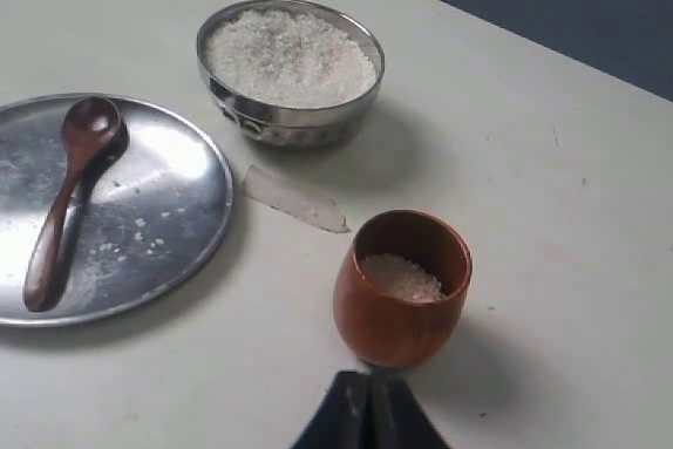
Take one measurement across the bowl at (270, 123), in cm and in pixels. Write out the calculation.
True size ≈ 13.0 cm
Opposite edges: (201, 73), (382, 73)
Size in pixels = 382 - 201 = 181 px
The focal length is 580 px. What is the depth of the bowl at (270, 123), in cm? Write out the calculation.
Depth = focal length · true size / size in pixels = 580 · 13.0 / 181 = 41.7 cm
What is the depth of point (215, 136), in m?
0.452
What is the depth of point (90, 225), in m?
0.376
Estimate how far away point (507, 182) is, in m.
0.473
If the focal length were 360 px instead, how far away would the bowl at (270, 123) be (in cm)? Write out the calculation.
Depth = focal length · true size / size in pixels = 360 · 13.0 / 181 = 25.9 cm
